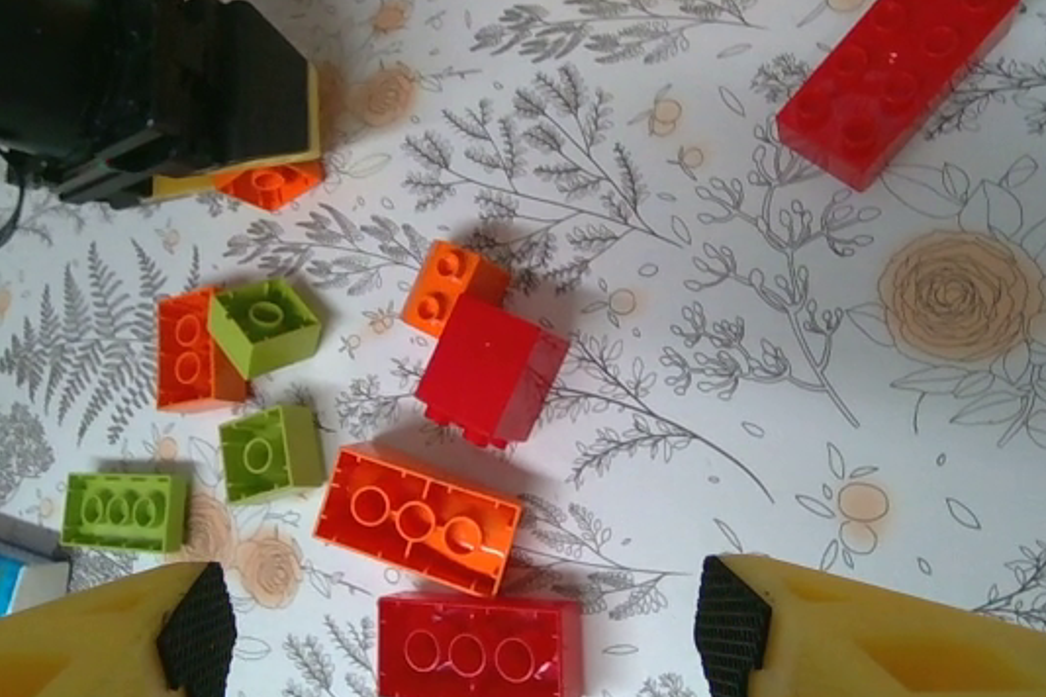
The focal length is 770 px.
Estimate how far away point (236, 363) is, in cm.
29.6
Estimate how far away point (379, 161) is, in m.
0.320
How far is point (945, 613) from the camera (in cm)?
7.3
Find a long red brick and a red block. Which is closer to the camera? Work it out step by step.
Long red brick: pixel (898, 65), depth: about 22.0 cm
Red block: pixel (492, 371), depth: about 24.4 cm
Depths: 22.0 < 24.4
Answer: long red brick
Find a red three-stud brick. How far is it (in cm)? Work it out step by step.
Location: (480, 652)
Endpoints: (378, 653), (582, 661)
Span in pixels = sqrt((582 - 378)^2 + (661 - 653)^2) = 204 px
True span: about 6.6 cm
Depth = focal length * true span / span in pixels = 770 * 6.6 / 204 = 24.9 cm
